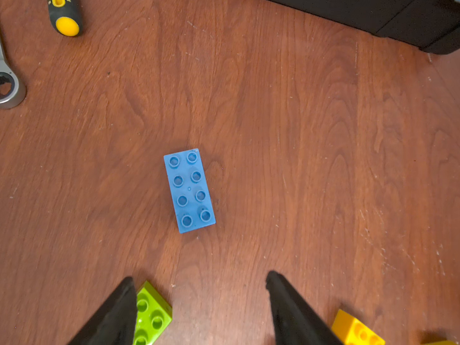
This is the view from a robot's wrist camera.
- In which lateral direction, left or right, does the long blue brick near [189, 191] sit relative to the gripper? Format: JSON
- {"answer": "left"}
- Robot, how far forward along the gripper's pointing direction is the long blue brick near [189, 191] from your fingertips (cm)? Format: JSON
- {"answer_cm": 8.6}
